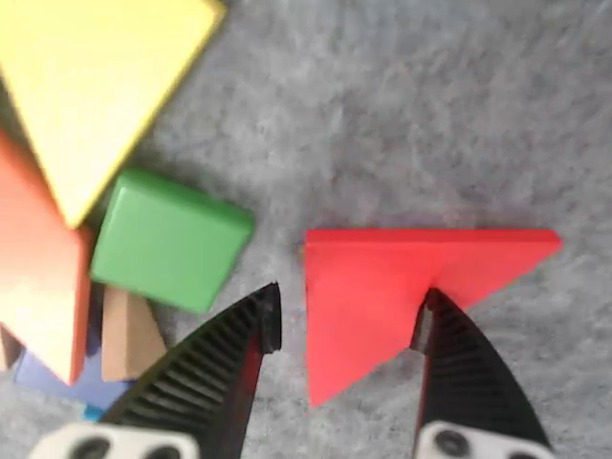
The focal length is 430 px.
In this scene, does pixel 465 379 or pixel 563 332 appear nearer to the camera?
pixel 465 379

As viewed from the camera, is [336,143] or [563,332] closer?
[336,143]

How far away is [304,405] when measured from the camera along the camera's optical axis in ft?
0.528

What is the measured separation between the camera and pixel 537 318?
0.433 ft

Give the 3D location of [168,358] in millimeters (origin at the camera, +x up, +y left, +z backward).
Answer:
(-28, 28, -93)

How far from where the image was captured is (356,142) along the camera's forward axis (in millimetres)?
107

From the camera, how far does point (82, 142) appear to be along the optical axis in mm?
100

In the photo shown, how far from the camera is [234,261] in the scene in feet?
0.392

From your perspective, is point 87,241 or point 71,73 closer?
point 71,73

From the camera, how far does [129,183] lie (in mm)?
106

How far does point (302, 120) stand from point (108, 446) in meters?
0.077

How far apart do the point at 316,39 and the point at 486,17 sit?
0.036 m

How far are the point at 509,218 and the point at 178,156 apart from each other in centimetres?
8.8

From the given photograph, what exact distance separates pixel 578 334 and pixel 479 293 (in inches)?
1.50

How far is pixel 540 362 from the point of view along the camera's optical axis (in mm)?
141

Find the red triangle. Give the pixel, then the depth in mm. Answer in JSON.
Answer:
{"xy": [403, 277], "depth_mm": 119}

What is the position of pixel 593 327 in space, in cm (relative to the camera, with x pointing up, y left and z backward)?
(-3.1, -8.9, -13.2)

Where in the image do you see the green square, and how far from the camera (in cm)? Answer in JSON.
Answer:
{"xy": [170, 239], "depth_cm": 11.4}

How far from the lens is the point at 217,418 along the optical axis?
0.266 feet
